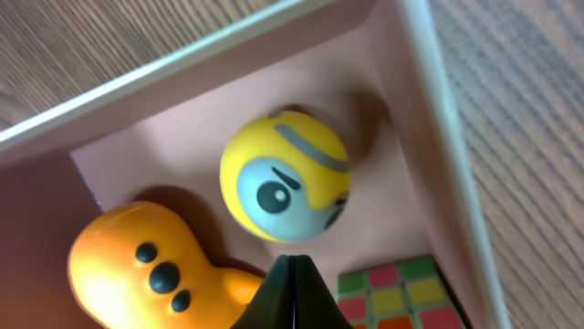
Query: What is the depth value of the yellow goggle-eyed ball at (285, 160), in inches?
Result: It's 4.3 in away.
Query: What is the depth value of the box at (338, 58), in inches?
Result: It's 5.8 in away.
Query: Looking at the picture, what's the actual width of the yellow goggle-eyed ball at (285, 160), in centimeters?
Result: The yellow goggle-eyed ball at (285, 160): about 5.2 cm.
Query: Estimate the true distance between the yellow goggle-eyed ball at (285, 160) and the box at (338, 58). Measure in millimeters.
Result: approx 68 mm
